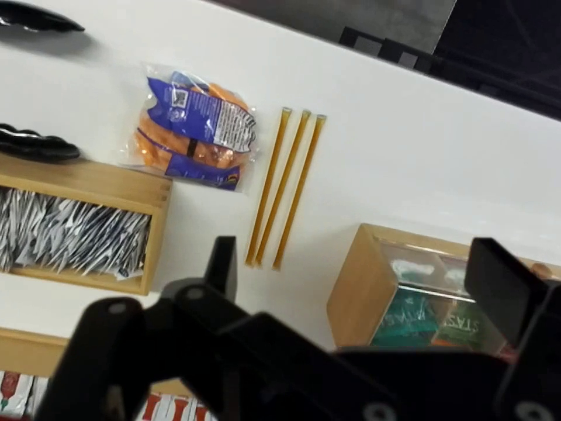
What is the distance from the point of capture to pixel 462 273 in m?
0.396

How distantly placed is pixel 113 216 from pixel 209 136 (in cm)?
10.1

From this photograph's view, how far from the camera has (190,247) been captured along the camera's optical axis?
1.403 ft

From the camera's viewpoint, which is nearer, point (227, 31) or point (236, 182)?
point (227, 31)

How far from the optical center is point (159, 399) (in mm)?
442

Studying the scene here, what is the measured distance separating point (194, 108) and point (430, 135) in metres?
0.211

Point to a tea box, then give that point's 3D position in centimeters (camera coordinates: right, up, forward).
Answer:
(360, 286), at (7.4, -7.1, 40.2)

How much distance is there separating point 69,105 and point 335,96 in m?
0.223

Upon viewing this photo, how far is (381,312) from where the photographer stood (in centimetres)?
35.8

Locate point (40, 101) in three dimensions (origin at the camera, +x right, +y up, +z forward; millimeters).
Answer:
(-198, 90, 347)

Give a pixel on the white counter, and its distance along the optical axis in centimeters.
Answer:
(418,170), 40.8 centimeters

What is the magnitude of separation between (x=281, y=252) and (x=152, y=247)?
0.447 ft

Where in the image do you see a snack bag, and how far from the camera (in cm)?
[202, 128], 34.4 cm

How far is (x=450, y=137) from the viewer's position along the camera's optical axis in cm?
39.6

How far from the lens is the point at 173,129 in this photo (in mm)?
339

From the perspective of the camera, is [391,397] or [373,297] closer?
[391,397]

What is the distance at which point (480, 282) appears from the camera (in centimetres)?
15.3

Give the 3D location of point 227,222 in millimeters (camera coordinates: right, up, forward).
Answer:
(-52, -12, 418)

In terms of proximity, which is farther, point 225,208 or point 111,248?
point 225,208

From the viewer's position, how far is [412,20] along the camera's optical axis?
111.8cm
